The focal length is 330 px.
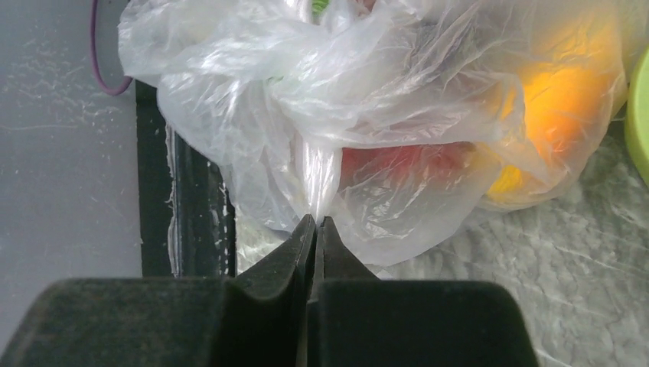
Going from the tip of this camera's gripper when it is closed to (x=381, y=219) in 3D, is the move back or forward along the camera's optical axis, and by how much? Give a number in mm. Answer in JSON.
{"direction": "forward", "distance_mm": 53}

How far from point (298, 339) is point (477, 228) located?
0.713 ft

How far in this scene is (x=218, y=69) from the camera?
0.155m

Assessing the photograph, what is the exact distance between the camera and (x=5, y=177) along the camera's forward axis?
0.468 m

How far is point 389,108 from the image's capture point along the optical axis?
0.140 m

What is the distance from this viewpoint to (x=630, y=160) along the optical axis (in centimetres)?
21.3

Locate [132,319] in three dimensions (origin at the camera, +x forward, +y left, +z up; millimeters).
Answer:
(31, 19, -13)

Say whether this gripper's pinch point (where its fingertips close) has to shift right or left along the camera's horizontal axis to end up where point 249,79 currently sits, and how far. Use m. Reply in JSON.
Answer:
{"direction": "left", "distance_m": 0.031}

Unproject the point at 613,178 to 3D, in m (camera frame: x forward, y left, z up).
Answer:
(0.216, -0.186, 0.002)

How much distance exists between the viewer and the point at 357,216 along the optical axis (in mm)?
199

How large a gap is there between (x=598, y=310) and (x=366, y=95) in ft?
0.721

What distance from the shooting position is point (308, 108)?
136 mm

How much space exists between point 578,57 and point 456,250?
14.6 cm

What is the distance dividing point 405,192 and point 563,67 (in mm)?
115

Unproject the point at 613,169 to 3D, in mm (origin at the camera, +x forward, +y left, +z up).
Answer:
(216, -186, 8)

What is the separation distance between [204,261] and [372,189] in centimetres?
22.2

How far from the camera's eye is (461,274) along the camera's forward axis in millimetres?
251

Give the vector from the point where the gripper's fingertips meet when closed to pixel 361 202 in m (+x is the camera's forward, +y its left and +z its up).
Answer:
(0.049, -0.024, 0.007)

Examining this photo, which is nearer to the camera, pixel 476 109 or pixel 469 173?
pixel 476 109

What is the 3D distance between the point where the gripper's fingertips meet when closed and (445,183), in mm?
89

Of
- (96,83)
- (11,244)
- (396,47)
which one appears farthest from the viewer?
(11,244)

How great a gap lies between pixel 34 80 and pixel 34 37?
58mm

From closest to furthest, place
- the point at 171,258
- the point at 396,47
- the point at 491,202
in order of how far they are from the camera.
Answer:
the point at 396,47 → the point at 491,202 → the point at 171,258

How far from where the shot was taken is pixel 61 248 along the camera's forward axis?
0.422 metres

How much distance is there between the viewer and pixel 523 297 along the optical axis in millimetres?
236

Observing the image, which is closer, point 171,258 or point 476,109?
point 476,109

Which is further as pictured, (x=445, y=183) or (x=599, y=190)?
(x=599, y=190)
